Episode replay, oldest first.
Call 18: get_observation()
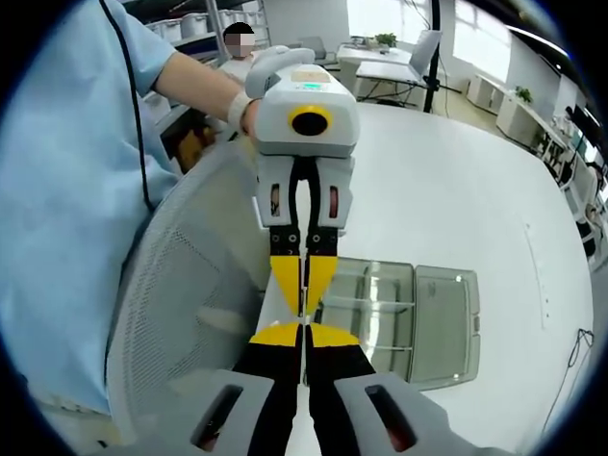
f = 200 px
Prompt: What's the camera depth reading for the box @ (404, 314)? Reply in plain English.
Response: 8.7 inches, roughly.

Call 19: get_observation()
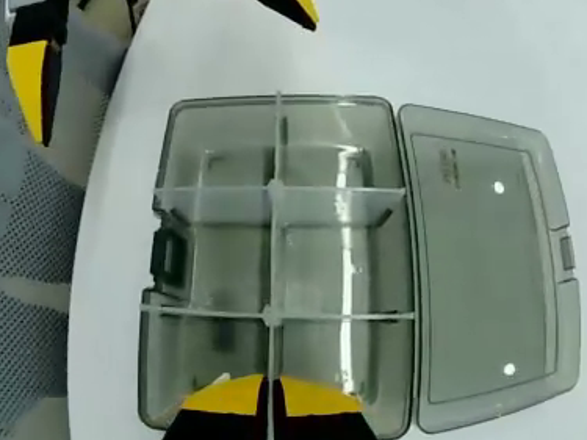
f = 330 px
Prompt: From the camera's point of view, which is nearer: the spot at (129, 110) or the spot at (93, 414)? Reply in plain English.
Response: The spot at (93, 414), it seems.

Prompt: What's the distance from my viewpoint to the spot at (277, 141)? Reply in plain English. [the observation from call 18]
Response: Around 5.4 inches.

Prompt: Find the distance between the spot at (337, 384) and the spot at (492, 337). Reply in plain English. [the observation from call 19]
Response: Roughly 3.3 inches in a straight line.

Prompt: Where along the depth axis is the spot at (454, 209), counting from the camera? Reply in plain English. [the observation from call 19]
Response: Estimated at 6.2 inches.

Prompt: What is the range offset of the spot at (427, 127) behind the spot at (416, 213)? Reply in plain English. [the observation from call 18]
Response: 6.9 inches, approximately.

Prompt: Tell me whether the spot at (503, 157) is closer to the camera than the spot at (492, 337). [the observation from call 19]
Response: No

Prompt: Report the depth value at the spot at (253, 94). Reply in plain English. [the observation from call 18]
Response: Maybe 4.8 inches.

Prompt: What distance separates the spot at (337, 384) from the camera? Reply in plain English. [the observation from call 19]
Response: Close to 6.2 inches.

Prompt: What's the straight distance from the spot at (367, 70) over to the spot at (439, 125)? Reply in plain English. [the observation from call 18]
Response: I'd say 13.9 inches.

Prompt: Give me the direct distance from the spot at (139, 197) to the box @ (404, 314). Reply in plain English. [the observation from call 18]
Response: roughly 13.7 inches

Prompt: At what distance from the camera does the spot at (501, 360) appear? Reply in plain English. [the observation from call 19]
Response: Roughly 5.3 inches.

